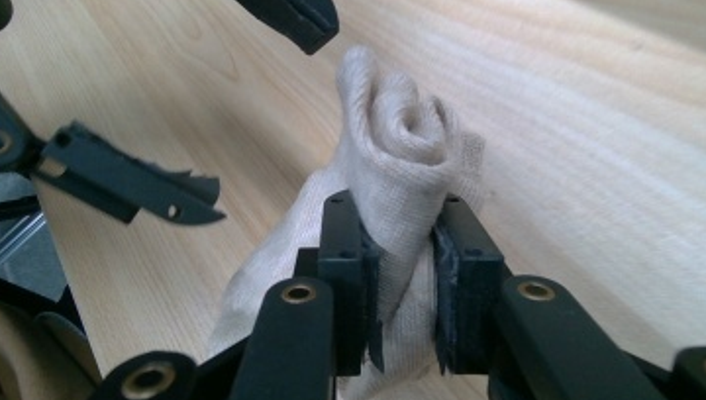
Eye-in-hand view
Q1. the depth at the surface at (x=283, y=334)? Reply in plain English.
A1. The surface at (x=283, y=334) appears at a camera distance of 5.7cm.

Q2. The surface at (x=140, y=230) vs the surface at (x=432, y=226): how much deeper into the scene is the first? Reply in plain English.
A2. The extra depth of the surface at (x=140, y=230) over the surface at (x=432, y=226) is 11.3cm.

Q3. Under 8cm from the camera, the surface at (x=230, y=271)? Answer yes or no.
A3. no

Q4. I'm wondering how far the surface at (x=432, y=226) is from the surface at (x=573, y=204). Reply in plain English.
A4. The estimated distance from the surface at (x=432, y=226) to the surface at (x=573, y=204) is 7.6cm.

